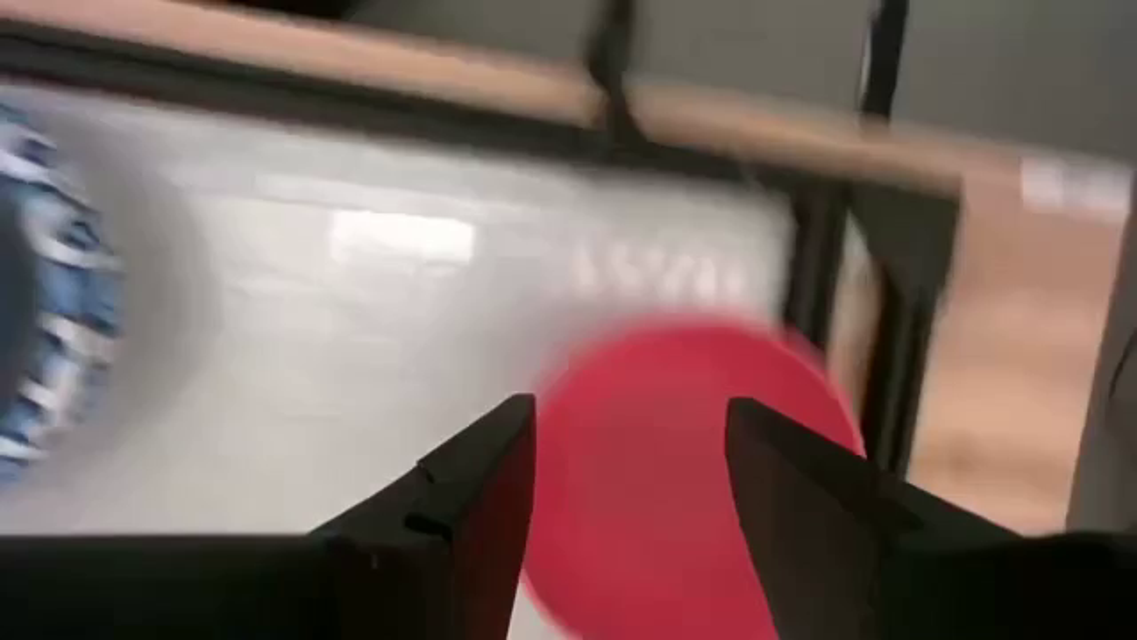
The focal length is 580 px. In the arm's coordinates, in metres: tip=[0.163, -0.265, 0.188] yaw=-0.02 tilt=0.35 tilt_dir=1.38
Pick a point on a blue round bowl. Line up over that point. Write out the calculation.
Blue round bowl: at (61, 281)
Where the gripper would land: (581, 363)
Error right in the image ≈ -0.202 m
Error up in the image ≈ 0.032 m
Image right, in the arm's axes = (cos(yaw), sin(yaw)) = (cos(-0.02), sin(-0.02)) = (1.000, -0.020)
Image up, in the arm's axes = (-sin(yaw), cos(yaw)) = (0.020, 1.000)
Move = error right × image right + error up × image up = -0.202 × (1.000, -0.020) + 0.032 × (0.020, 1.000) = (-0.201, 0.036) m
Goal = tip + move = (0.163, -0.265) + (-0.201, 0.036) = (-0.038, -0.229) m
Length of the move = √((-0.201)² + 0.036²) = 0.204 m
Lined up before the move (within 0.02 m)? 0.204 ≥ 0.02, so no
